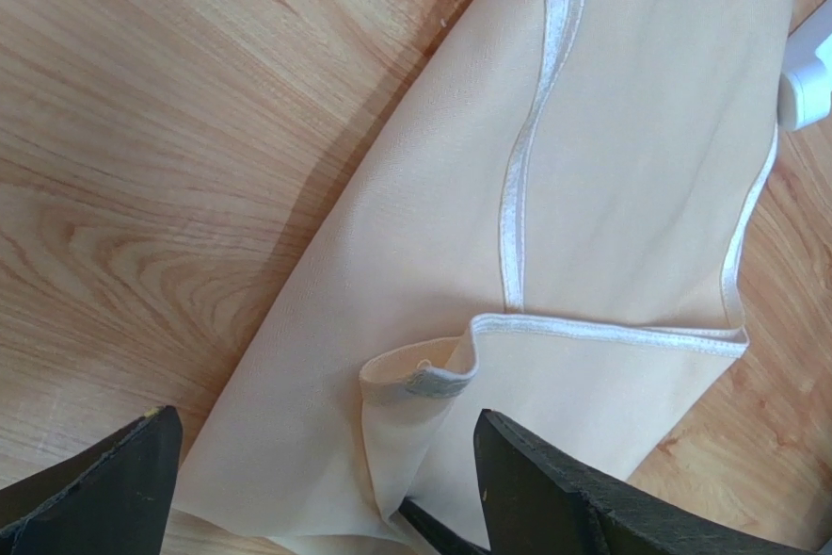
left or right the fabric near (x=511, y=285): Right
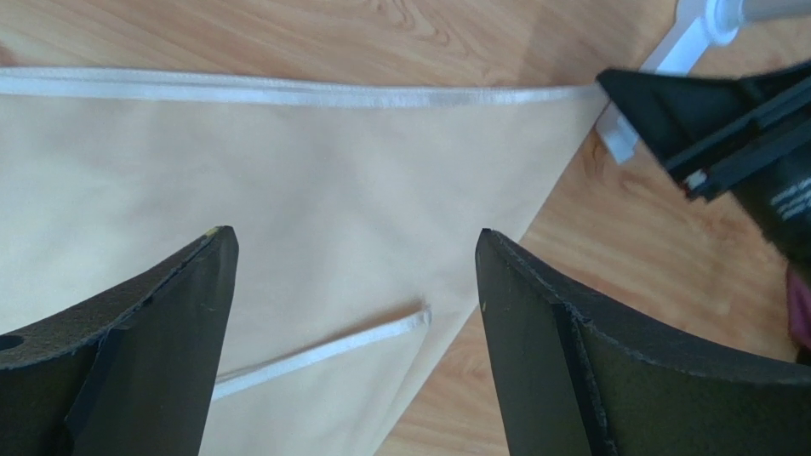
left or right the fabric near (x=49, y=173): Left
